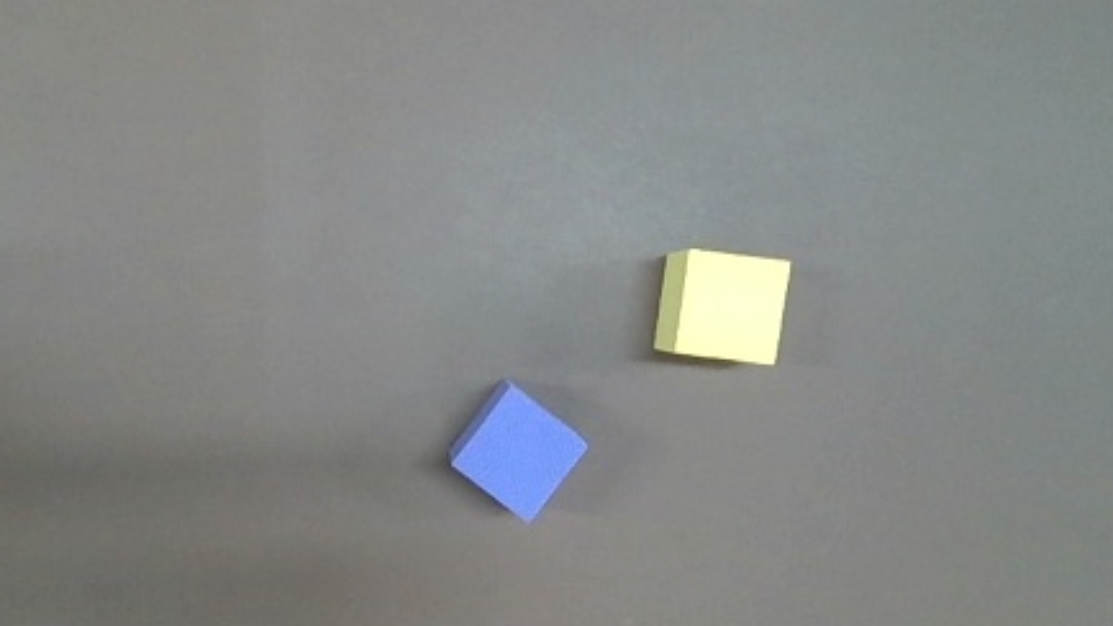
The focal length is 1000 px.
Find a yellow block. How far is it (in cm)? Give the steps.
Pixel: (719, 298)
Opposite edges: (714, 356), (729, 255)
Apparent span = √((729 - 714)² + (356 - 255)²) = 102 px
Real span ≈ 6.0 cm
Depth = focal length · real span / apparent span = 1000 · 6.0 / 102 = 58.8 cm
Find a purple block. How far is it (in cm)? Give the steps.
Pixel: (519, 447)
Opposite edges: (473, 418), (561, 484)
Apparent span = √((561 - 473)² + (484 - 418)²) = 110 px
Real span ≈ 6.6 cm
Depth = focal length · real span / apparent span = 1000 · 6.6 / 110 = 60.0 cm
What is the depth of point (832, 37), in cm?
62.2
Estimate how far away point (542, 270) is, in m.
0.64
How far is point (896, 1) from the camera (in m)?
0.62
